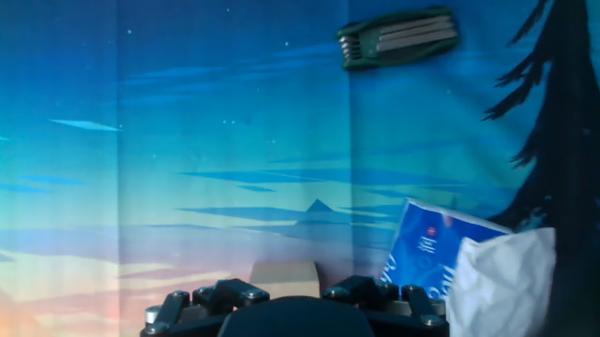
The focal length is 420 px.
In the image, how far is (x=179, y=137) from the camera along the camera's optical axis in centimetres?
39.3

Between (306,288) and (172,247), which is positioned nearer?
(306,288)

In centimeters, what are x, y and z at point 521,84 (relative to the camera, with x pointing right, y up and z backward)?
(20.9, 7.6, -40.6)

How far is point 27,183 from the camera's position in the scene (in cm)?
38.8

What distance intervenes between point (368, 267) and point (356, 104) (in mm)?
156

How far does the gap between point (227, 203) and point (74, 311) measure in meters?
0.17

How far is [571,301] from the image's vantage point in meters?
0.42

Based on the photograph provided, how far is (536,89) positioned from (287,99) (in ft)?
0.78

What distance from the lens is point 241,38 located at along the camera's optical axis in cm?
39.4

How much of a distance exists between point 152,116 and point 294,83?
0.444ft

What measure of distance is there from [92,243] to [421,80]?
343 millimetres

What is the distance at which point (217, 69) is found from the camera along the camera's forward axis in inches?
15.49

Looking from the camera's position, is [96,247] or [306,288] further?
[96,247]

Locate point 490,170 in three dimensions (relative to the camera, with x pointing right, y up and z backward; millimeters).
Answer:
(180, -6, -407)

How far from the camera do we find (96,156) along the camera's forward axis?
39.1cm

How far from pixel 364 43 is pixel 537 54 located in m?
0.17

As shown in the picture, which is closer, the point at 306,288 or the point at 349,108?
the point at 306,288

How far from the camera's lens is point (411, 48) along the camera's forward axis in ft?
1.27

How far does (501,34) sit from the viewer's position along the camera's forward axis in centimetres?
40.4

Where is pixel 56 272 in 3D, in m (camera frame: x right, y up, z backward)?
(-0.226, -0.100, -0.391)

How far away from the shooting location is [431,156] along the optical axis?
40.4 cm
